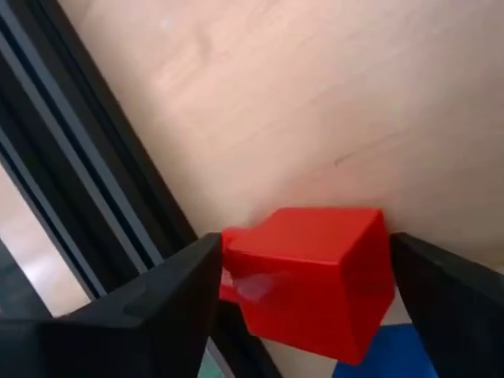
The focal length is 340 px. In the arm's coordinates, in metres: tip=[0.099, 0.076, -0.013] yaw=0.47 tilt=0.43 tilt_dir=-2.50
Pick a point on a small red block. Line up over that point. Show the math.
Small red block: pixel (310, 278)
Spot straight below the gripper: (306, 251)
Error right in the picture ≈ 0.009 m
Error up in the picture ≈ 0.010 m, after correcting for the viewing angle (in raw pixels, the point is below the landing spot)
Picture right, in the arm's axes = (cos(yaw), sin(yaw)) = (cos(0.47), sin(0.47)) = (0.892, 0.453)
Picture up, in the arm's axes = (-sin(yaw), cos(yaw)) = (-0.453, 0.892)
Move = error right × picture right + error up × picture up = 0.009 × (0.892, 0.453) + 0.010 × (-0.453, 0.892) = (0.003, 0.013) m
Target = tip + move = (0.099, 0.076) + (0.003, 0.013) = (0.102, 0.089) m
Length of the move = √(0.003² + 0.013²) = 0.013 m
Lined up before moving (within 0.02 m)? 0.013 < 0.02, so yes
